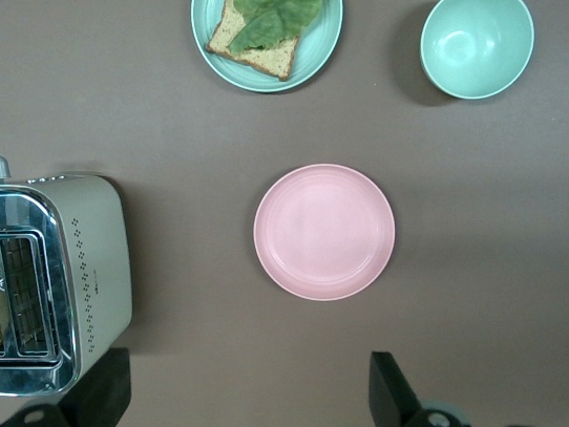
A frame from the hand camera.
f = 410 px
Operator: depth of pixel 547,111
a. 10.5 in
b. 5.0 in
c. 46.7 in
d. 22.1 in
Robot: d.
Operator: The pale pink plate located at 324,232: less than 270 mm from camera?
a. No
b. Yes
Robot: a.
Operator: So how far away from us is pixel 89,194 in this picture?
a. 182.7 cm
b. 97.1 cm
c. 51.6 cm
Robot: c.
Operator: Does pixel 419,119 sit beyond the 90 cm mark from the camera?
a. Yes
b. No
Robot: b.
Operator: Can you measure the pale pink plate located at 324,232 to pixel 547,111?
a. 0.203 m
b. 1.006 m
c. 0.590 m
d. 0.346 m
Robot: d.
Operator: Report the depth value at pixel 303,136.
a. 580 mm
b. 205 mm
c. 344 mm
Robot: a.
